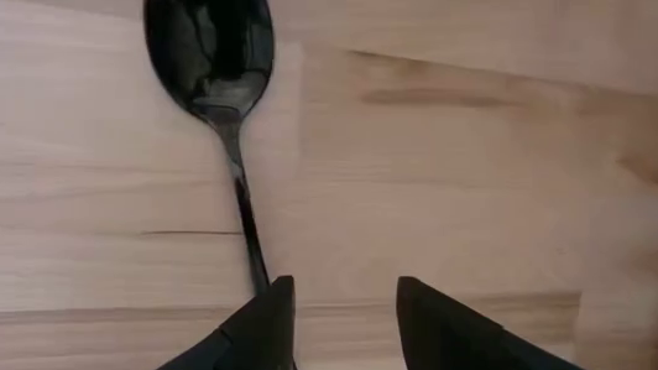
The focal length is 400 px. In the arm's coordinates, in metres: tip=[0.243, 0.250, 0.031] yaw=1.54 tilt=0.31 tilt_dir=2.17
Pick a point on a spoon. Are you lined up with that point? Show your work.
Spoon: at (208, 35)
Going straight down, the gripper lands at: (312, 254)
Gap right in the picture ≈ -0.034 m
Gap up in the picture ≈ 0.071 m
Picture right, in the arm's axes = (cos(yaw), sin(yaw)) = (cos(1.54), sin(1.54)) = (0.031, 1.000)
Picture up, in the arm's axes = (-sin(yaw), cos(yaw)) = (-1.000, 0.031)
Move = gap right × picture right + gap up × picture up = -0.034 × (0.031, 1.000) + 0.071 × (-1.000, 0.031) = (-0.072, -0.032) m
Target = tip + move = (0.243, 0.250) + (-0.072, -0.032) = (0.171, 0.218) m
Length of the move = √((-0.072)² + (-0.032)²) = 0.079 m
Lined up (within 0.02 m)? 0.079 ≥ 0.02, so no
